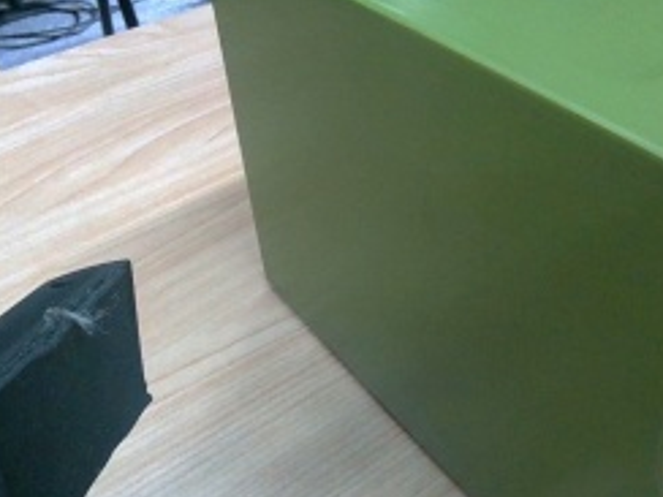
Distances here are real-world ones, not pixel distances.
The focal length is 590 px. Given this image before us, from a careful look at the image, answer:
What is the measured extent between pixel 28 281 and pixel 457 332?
0.18m

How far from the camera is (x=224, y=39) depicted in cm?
16.2

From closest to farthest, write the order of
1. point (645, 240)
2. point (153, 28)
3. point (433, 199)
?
point (645, 240), point (433, 199), point (153, 28)

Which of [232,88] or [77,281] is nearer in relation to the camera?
[77,281]

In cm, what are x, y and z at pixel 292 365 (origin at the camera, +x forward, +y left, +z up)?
(20.5, 1.3, -4.1)

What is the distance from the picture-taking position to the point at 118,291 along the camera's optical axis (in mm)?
86

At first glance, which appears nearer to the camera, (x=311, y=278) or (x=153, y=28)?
(x=311, y=278)

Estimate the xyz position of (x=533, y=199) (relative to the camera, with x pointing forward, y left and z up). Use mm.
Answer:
(93, -32, 8)

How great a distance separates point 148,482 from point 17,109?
240mm

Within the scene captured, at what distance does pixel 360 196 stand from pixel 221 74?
236 mm

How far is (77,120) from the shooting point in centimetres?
31.9

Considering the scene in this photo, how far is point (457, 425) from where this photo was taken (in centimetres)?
15.1

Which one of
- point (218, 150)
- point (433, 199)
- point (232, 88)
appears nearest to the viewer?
point (433, 199)

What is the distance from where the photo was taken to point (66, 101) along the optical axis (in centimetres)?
33.2

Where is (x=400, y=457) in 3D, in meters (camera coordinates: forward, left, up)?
(0.179, -0.021, -0.065)

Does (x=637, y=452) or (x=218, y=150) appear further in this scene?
(x=218, y=150)

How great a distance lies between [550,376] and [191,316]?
14.6cm

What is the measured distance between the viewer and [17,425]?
0.210ft

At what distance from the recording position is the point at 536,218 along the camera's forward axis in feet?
0.31

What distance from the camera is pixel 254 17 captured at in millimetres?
144

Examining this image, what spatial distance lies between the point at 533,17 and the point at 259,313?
15.0cm

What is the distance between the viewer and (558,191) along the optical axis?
0.289 ft

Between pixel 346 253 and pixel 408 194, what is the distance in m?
0.05
